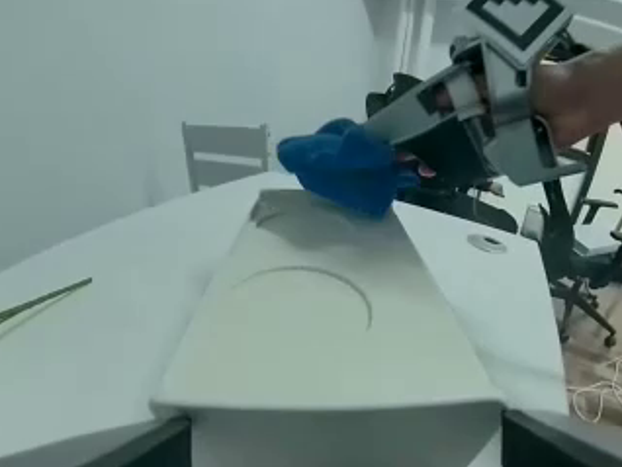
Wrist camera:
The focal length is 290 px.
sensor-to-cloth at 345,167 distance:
23.1 cm
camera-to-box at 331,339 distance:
13.1 cm
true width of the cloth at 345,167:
6.6 cm
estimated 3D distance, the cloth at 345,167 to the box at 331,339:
15.3 cm
